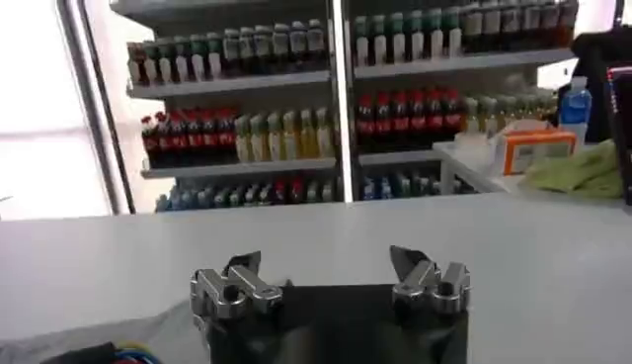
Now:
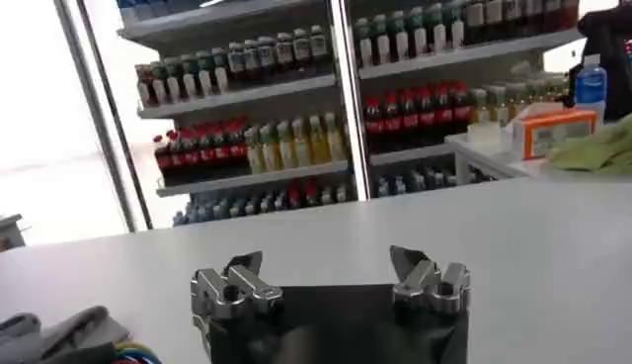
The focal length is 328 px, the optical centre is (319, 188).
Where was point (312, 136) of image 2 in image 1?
[302, 130]
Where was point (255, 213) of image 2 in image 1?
[240, 203]
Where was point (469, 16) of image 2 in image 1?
[467, 25]
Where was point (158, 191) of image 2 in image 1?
[143, 173]
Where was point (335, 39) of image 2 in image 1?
[332, 34]
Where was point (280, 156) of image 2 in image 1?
[269, 148]
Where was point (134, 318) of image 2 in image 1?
[97, 307]
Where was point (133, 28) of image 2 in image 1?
[128, 4]
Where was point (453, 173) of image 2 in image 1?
[438, 179]
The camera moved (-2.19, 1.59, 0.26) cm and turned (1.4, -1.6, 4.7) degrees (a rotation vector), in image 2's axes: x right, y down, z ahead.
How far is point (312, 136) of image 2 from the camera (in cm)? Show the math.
In image 1: (302, 130)
Lens distortion: small
With the camera's turn undone = (302, 130) rotated by (-1.4, 1.6, -4.7) degrees = (307, 139)
Shift in x = 307 - 312 = -5 px, too small to triangulate
Depth by eye: about 140.6 cm
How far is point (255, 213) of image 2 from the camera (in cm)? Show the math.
In image 1: (240, 203)
Lens distortion: small
With the camera's turn undone = (240, 203) rotated by (-1.4, 1.6, -4.7) degrees = (251, 217)
Shift in x = 251 - 255 = -4 px, too small to triangulate
Depth by eye: about 149.2 cm
